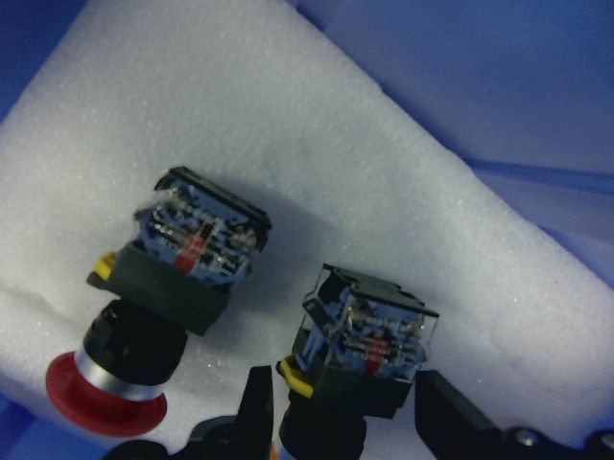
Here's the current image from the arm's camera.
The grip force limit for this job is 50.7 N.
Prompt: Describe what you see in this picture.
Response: Two push-button switch assemblies with clear-sided contact blocks lie on white foam in a blue container, with dark gripper fingers at the bottom edge.

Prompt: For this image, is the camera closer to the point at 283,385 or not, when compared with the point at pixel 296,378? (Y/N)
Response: N.

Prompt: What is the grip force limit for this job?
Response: The grip force limit is 50.7 N.

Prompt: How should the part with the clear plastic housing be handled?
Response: Grip gently, avoid crushing the housing.

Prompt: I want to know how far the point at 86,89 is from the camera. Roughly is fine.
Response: About 14 cm.

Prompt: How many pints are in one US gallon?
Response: There are 8 US pints in one US gallon.

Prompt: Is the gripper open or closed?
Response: The gripper is open.

